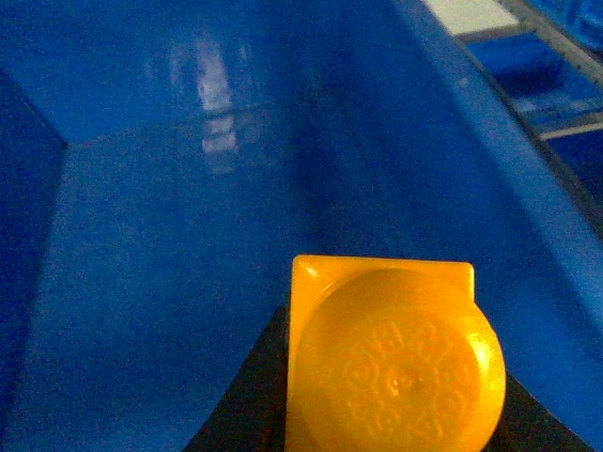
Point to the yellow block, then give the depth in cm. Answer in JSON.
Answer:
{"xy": [396, 374], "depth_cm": 6.0}

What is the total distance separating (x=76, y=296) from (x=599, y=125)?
580mm

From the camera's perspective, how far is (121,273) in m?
0.368

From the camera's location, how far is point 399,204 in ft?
1.102

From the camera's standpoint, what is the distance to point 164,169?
42.9 cm

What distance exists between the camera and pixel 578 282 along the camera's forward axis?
0.142m

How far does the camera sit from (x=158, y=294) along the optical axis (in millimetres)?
352

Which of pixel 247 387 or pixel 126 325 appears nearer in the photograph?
pixel 247 387

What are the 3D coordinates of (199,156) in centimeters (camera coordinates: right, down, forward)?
(-10.1, -6.9, 43.4)

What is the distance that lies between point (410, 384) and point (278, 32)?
40.9 centimetres

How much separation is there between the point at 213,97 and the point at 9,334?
27.8cm

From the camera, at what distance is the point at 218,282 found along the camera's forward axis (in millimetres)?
352

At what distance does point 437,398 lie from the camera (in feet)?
0.195

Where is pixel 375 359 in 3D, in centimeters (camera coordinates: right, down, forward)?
(1.0, 1.9, 6.1)

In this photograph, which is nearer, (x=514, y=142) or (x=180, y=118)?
(x=514, y=142)

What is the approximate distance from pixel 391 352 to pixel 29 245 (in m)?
0.396

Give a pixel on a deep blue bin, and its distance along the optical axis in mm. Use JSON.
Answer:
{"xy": [159, 282], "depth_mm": 358}

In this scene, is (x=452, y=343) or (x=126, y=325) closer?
(x=452, y=343)

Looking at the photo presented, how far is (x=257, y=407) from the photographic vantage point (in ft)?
0.224
